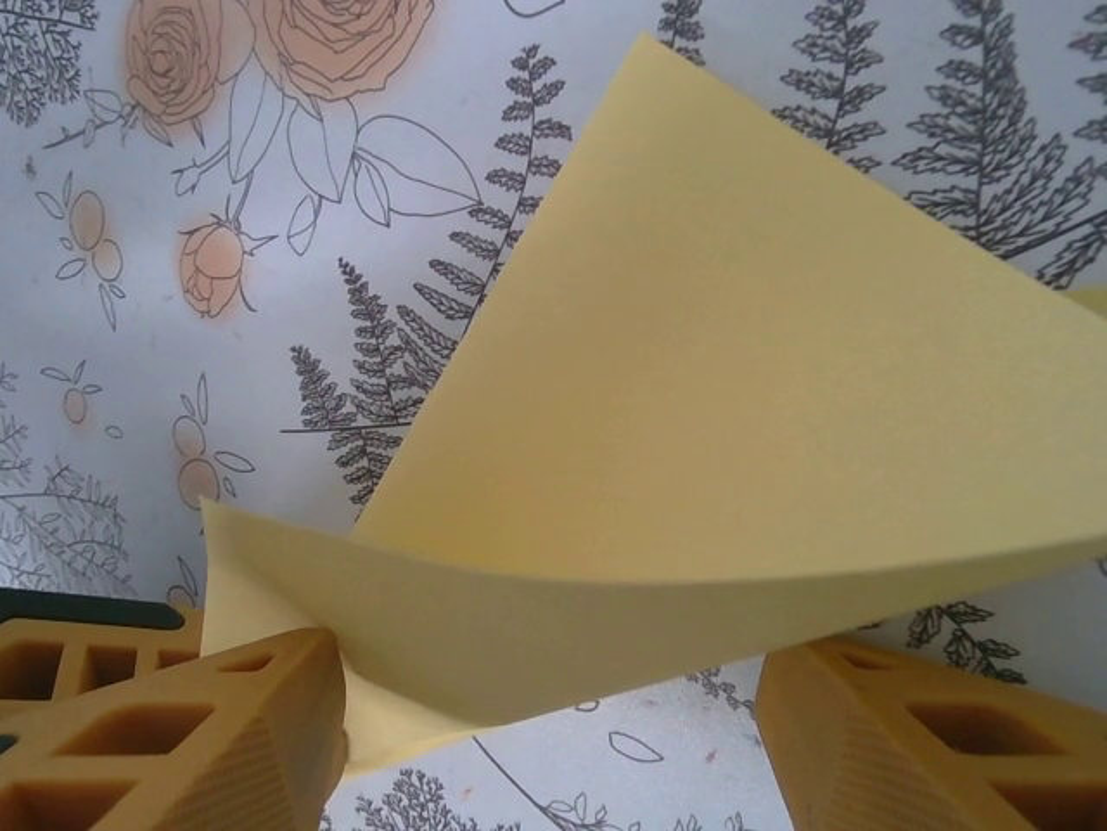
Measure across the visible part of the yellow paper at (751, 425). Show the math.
True size: about 9.9 cm
Edges: (462, 735), (939, 225)
Size in pixels = sqrt((939 - 462)^2 + (735 - 225)^2) = 698 px
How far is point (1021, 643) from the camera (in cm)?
7.9
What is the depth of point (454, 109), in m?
0.101
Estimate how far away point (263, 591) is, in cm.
10.6
